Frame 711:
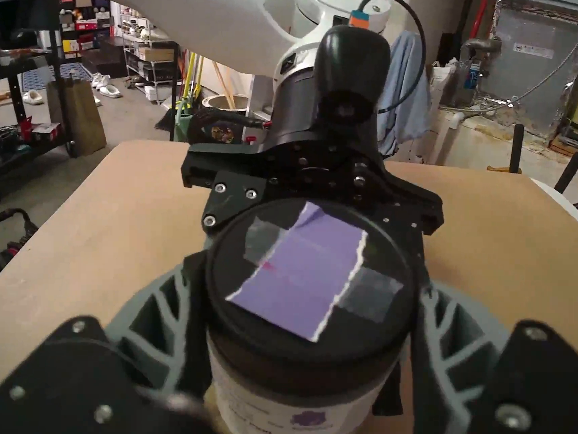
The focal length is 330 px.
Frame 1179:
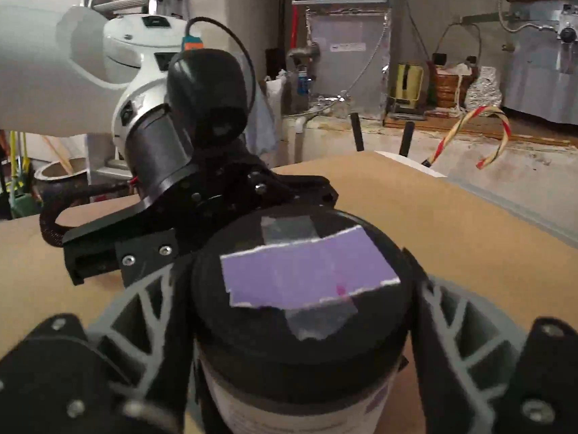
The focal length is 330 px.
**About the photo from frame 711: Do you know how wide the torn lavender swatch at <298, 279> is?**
2.8 cm

